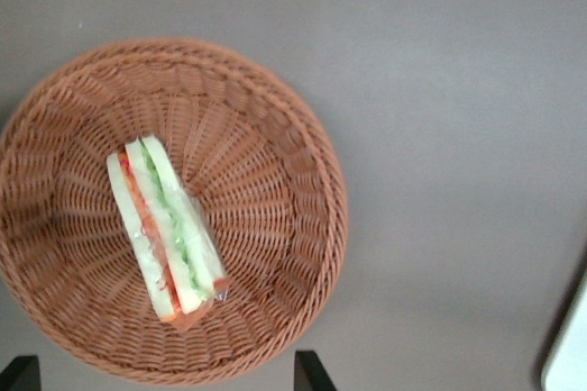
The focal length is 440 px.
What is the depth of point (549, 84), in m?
0.374
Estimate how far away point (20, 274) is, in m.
0.370
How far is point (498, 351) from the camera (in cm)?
44.1
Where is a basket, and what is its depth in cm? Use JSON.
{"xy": [284, 137], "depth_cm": 35.4}
